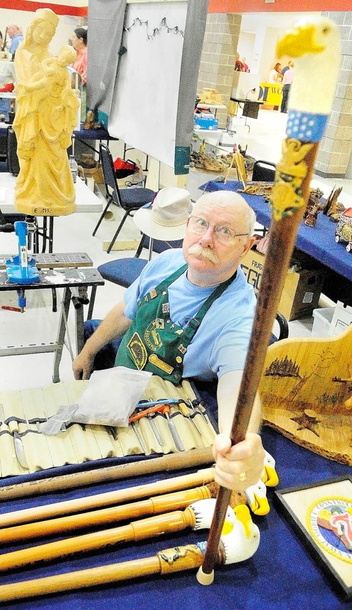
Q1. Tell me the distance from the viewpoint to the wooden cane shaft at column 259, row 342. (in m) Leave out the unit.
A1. 1.02

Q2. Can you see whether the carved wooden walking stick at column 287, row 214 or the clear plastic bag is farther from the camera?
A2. clear plastic bag

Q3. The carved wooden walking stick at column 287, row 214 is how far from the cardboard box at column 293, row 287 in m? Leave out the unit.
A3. 2.81

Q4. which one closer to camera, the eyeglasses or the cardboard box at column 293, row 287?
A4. eyeglasses

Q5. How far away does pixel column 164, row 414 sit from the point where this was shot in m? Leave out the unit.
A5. 1.65

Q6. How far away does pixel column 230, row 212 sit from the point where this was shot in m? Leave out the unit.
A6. 1.76

